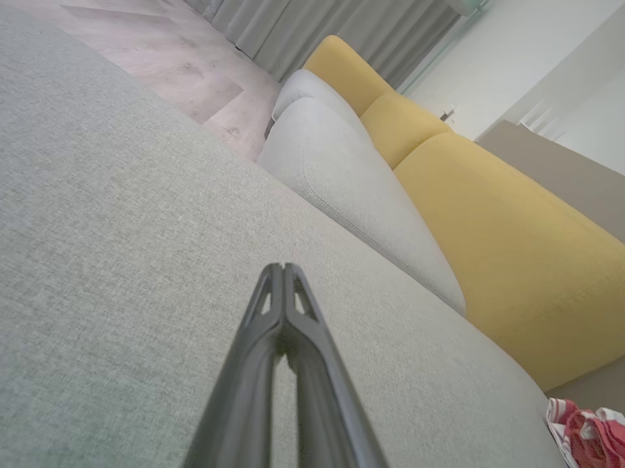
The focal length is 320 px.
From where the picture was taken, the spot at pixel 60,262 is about 135 mm away.
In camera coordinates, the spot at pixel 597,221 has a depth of 1084 mm.
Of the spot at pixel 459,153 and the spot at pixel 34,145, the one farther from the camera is the spot at pixel 459,153.
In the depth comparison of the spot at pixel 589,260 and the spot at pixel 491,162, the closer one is the spot at pixel 589,260.
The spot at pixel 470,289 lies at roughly 891 mm from the camera.
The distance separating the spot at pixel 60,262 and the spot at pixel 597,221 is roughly 1402 mm.
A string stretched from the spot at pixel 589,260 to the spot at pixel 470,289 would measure 258 mm.
